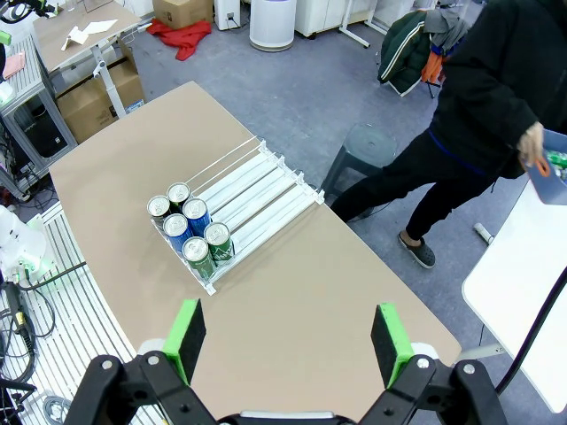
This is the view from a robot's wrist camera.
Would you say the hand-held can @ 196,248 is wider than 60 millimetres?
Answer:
no
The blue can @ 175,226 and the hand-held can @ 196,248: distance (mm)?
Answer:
67
